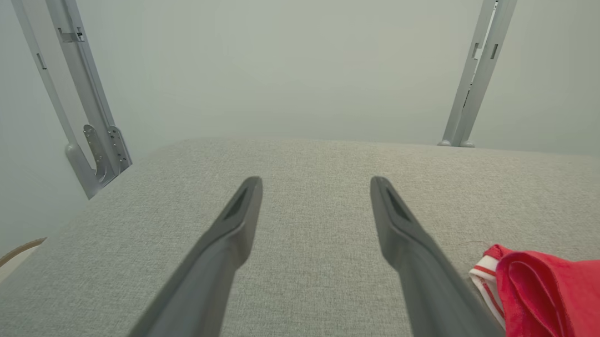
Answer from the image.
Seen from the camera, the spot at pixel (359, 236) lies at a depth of 10.3 inches.
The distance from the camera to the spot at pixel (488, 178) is 13.8 inches.
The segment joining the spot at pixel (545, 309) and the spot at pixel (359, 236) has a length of 5.7 inches.
